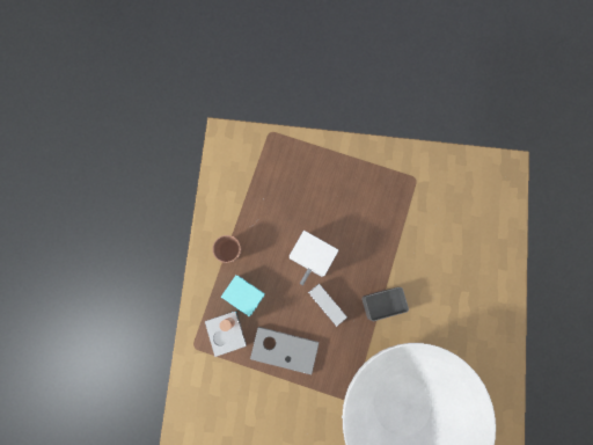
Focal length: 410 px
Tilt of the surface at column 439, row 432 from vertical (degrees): 49
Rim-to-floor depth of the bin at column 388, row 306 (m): 0.03
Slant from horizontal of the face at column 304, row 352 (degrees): 0
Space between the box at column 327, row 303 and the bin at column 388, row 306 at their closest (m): 0.04
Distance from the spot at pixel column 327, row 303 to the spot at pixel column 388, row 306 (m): 0.13
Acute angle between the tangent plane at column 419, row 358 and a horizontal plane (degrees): 48
